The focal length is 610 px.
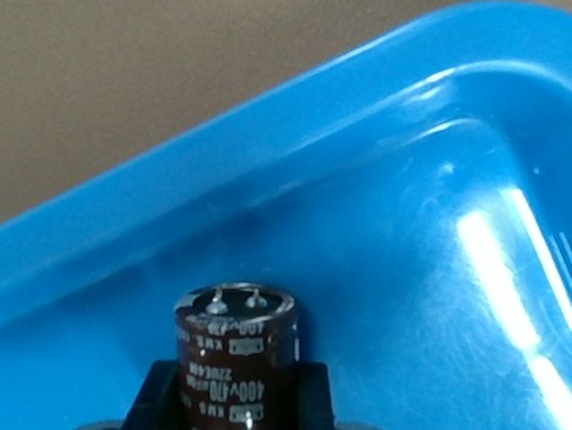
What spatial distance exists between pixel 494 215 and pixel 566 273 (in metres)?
0.023

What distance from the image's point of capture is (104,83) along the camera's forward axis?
156 mm

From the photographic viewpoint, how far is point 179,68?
154mm

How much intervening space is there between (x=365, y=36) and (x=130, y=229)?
0.239ft

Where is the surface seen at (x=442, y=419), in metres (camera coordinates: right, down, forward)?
(0.042, 0.054, 0.165)

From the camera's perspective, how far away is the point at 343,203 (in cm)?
15.3

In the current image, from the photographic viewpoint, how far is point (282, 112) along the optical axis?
0.395 feet

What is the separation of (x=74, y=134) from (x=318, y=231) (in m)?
0.070

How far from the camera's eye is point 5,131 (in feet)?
0.530

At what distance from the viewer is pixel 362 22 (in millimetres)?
147

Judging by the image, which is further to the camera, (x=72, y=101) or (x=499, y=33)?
(x=72, y=101)

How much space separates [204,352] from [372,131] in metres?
0.062

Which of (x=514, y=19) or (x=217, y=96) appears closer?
(x=514, y=19)

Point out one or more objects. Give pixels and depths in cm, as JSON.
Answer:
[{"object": "dark brown capacitor", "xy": [235, 391], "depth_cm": 14.0}, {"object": "bright blue tray", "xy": [508, 57], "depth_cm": 11.5}]

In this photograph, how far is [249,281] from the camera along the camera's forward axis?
16.0 centimetres

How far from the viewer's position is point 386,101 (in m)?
0.119

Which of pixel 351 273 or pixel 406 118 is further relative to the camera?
pixel 351 273

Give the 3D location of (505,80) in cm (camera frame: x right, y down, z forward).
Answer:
(4.4, -2.7, 12.0)
